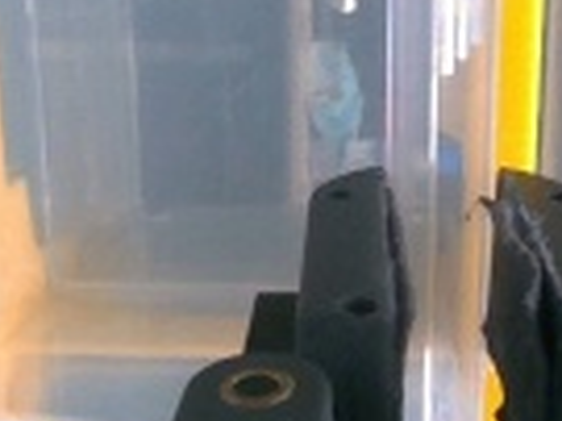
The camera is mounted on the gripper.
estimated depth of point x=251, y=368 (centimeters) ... 7.5
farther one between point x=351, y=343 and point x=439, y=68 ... point x=439, y=68
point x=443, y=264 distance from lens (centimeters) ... 11.6
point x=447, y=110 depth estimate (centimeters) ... 11.2
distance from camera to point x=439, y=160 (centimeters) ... 11.4
